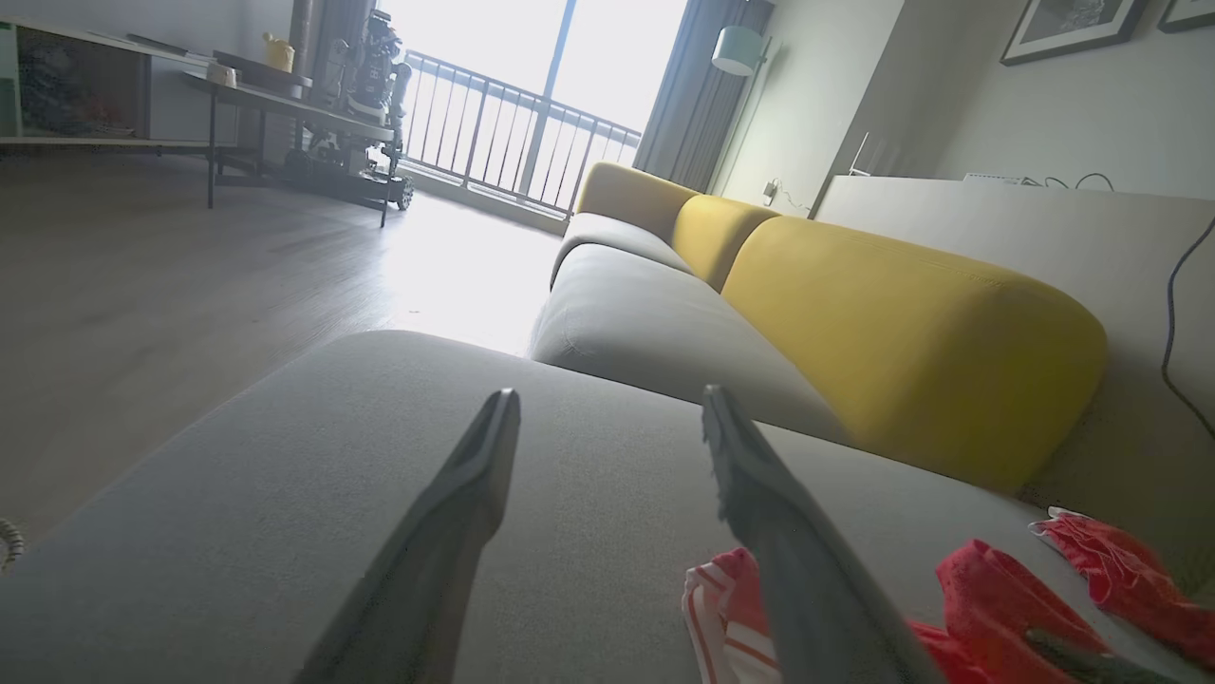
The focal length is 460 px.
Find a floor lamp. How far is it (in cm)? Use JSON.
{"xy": [741, 48], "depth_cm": 279.6}
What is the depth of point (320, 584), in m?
0.229
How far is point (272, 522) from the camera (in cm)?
25.4
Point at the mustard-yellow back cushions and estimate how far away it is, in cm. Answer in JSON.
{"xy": [901, 343], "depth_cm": 80.9}
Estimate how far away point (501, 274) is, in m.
2.098
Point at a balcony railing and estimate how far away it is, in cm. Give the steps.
Pixel: (512, 142)
Edges: (492, 188), (527, 91)
Apparent size = sqrt((527 - 492)^2 + (188 - 91)^2) = 103 px
Real size: about 75.1 cm
Distance = focal length * real size / apparent size = 460 * 75.1 / 103 = 335.4 cm
